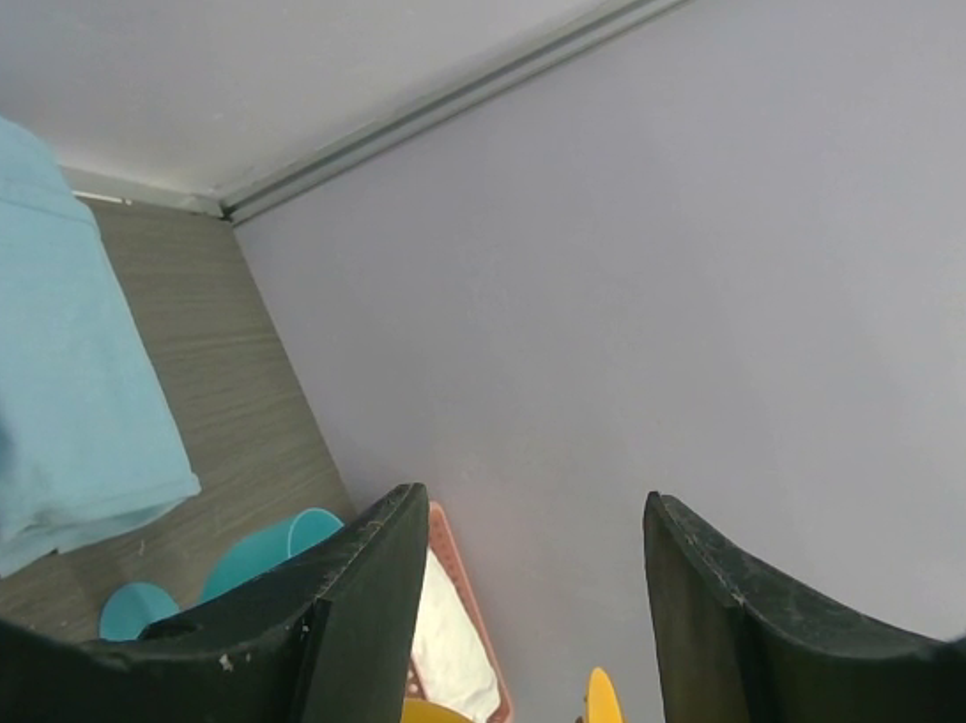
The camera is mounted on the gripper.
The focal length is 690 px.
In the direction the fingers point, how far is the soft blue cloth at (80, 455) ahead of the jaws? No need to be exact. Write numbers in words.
nineteen centimetres
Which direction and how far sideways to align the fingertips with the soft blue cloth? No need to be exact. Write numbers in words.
thirty-one centimetres left
